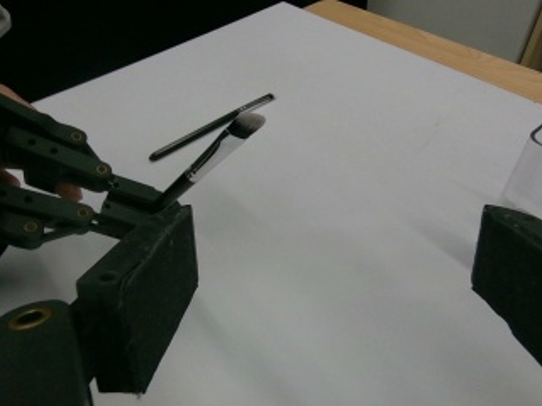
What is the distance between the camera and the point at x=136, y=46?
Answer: 117.1 cm
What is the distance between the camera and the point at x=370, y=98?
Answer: 38.5 cm
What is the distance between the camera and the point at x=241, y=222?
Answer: 29.7 cm
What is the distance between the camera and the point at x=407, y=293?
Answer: 23.8 cm
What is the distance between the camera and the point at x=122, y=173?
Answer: 35.4 cm
